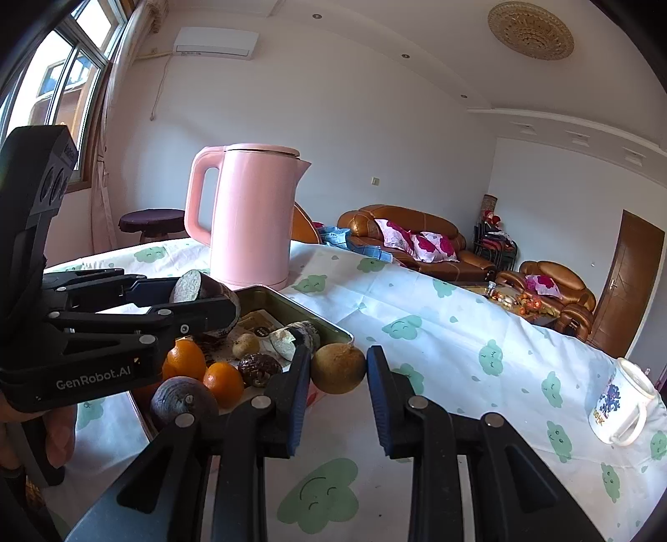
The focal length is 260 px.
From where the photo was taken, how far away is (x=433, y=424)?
6.5cm

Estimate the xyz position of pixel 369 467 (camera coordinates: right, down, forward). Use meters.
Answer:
(0.025, 0.135, 0.156)

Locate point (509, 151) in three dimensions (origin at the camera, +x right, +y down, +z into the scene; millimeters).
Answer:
(3101, -2424, 3330)

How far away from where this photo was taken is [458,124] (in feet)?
9.873

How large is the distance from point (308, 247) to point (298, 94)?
2431 millimetres

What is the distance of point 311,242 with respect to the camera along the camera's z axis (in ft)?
4.361

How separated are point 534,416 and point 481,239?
4.081m

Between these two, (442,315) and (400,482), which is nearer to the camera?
(400,482)

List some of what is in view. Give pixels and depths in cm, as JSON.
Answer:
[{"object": "tablecloth", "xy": [438, 333], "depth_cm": 35.8}, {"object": "brown round fruit", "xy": [338, 368], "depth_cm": 11.0}]

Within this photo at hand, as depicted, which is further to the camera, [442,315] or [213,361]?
[442,315]

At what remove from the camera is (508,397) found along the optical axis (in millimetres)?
245

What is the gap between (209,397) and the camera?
0.141 meters

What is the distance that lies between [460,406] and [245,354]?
229mm

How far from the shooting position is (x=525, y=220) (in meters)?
3.278

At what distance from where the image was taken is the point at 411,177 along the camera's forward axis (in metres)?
3.028

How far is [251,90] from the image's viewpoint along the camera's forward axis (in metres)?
1.810

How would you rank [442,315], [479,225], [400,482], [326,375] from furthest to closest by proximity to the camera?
[479,225] > [442,315] > [400,482] > [326,375]

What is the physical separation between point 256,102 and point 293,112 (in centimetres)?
39.2
